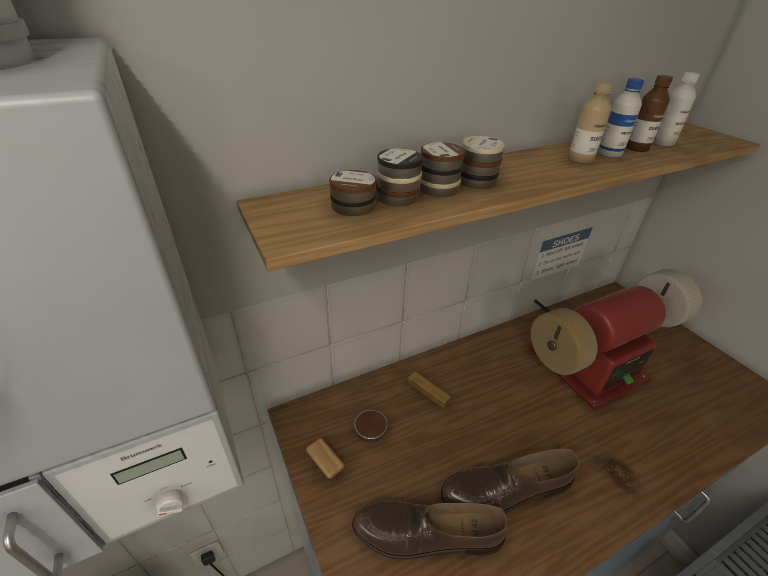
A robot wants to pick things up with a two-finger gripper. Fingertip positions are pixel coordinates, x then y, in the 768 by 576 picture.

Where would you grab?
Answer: [[352, 432], [389, 424]]

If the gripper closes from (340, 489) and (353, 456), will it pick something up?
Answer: No

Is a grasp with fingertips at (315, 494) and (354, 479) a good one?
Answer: No

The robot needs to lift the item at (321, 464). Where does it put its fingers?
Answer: [[305, 468], [344, 457]]

